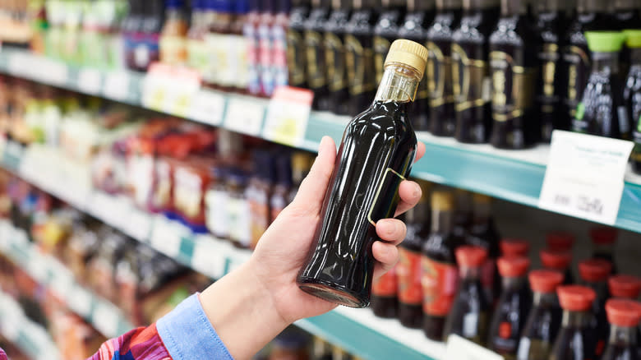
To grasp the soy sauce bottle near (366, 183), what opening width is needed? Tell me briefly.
Looks like 0.056 metres.
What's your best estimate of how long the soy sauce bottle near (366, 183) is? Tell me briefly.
Around 0.223 metres long.
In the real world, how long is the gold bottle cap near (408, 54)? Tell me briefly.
0.031 metres.
